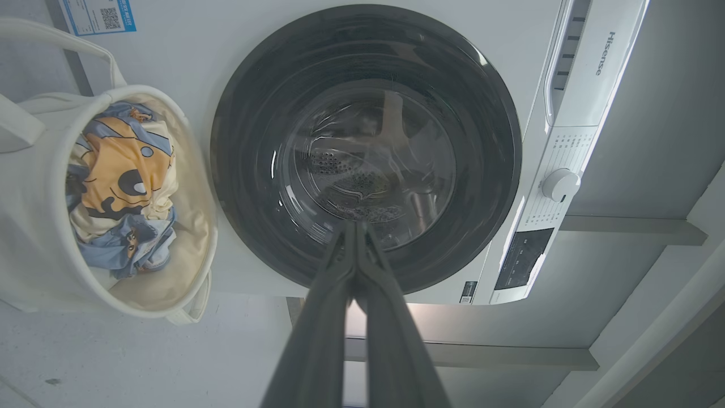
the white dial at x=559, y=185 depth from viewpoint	50.0 centimeters
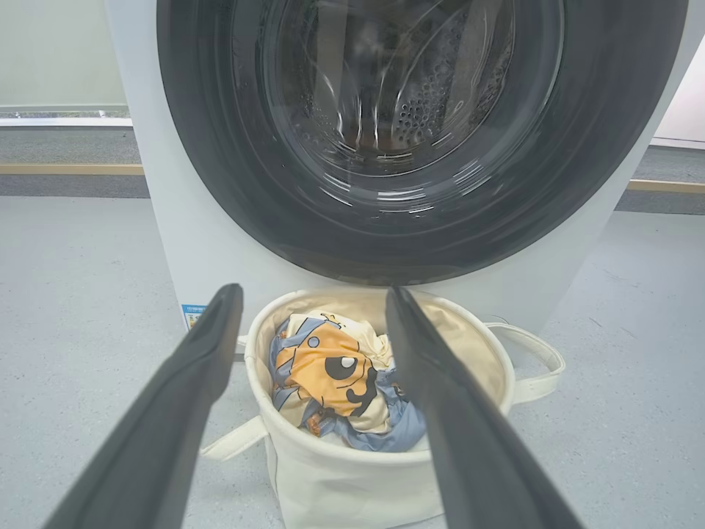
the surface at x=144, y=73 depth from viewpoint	35.3 centimeters
